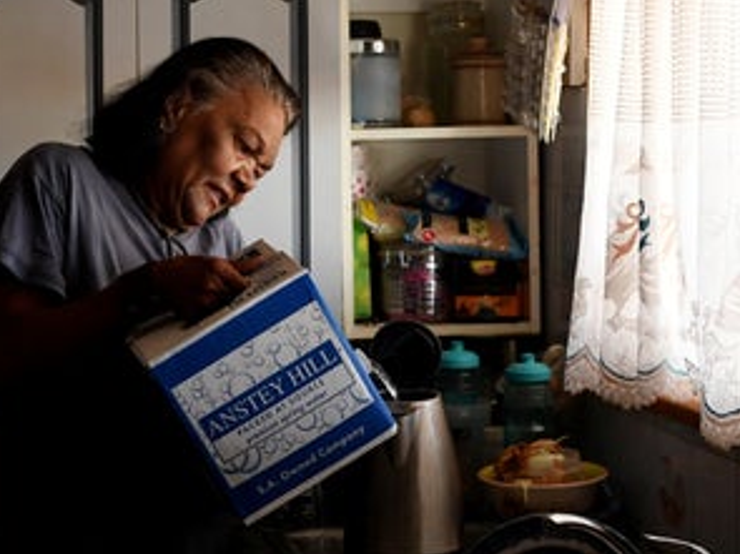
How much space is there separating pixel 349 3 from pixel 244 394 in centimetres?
115

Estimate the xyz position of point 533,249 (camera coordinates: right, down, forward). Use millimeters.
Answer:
(251, -43, 2459)

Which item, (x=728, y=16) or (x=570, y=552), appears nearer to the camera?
(x=570, y=552)

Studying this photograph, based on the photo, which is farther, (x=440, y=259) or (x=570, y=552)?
(x=440, y=259)

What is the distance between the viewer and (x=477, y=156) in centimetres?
263

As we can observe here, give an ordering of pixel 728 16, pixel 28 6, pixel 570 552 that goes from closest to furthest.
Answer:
pixel 570 552
pixel 728 16
pixel 28 6

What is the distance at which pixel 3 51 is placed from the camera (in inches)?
89.2

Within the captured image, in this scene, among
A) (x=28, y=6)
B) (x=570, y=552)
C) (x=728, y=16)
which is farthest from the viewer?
(x=28, y=6)

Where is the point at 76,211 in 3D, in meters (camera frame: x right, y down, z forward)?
(-0.34, -0.07, 1.80)

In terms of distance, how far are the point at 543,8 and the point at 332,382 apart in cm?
85

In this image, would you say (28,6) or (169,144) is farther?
(28,6)

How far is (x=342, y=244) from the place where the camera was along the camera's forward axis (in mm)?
2384

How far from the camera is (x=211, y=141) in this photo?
6.09 feet

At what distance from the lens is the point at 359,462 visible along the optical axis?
192cm

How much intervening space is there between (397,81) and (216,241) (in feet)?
1.97

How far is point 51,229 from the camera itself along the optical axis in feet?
5.81

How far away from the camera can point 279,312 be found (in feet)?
5.19

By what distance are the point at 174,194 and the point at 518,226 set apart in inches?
30.0

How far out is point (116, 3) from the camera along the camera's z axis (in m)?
2.30

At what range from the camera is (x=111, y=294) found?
1639 mm

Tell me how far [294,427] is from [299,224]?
79cm

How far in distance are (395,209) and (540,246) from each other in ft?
0.78

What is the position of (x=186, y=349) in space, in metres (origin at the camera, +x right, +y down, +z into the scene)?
(-0.18, 0.07, 1.56)
